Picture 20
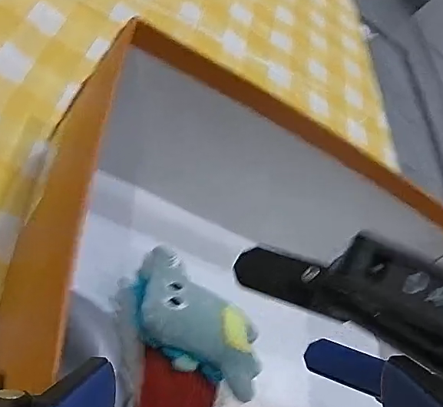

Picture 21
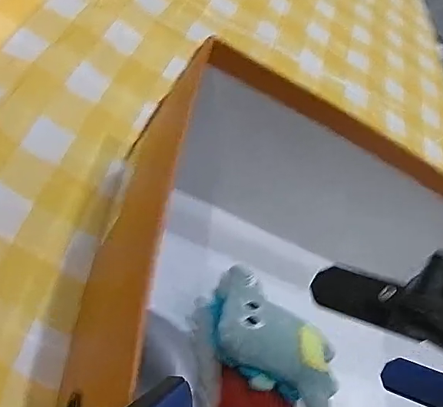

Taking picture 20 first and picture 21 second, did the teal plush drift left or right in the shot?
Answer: right
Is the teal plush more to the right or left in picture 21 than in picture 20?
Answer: right
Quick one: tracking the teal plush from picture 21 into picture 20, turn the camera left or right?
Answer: left
